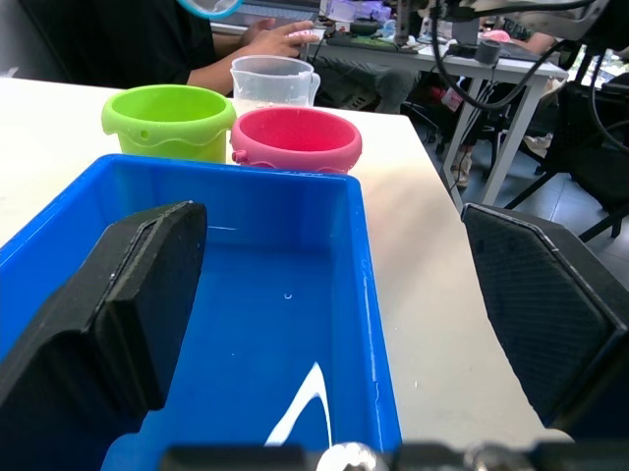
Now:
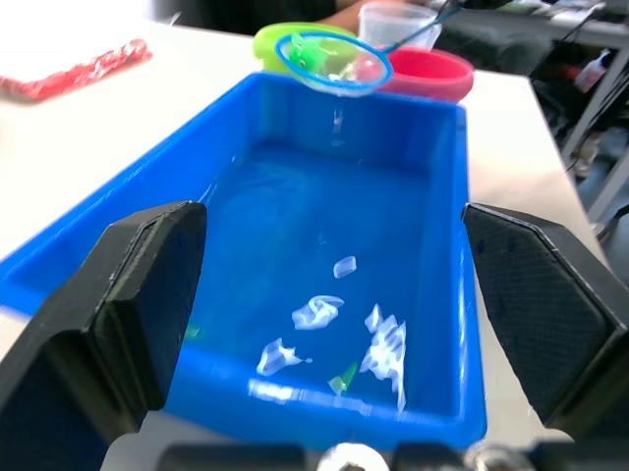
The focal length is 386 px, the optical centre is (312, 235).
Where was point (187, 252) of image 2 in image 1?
on the gripper
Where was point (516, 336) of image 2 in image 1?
on the gripper
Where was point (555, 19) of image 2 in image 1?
[421, 53]
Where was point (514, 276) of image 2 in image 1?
on the gripper
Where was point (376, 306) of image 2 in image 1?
hidden
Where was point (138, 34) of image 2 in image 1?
out of view
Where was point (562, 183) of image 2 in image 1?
[459, 227]
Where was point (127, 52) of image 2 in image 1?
out of view
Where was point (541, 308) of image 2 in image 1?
on the gripper
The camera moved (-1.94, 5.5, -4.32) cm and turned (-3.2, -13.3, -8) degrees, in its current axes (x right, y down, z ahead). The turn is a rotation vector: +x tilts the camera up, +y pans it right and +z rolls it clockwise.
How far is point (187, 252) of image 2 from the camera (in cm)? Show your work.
Match in image 1: it moves with the camera, so can't triangulate
Depth ≈ 8.2 cm
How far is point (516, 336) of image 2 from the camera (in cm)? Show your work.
Match in image 1: it moves with the camera, so can't triangulate
Depth ≈ 7.5 cm
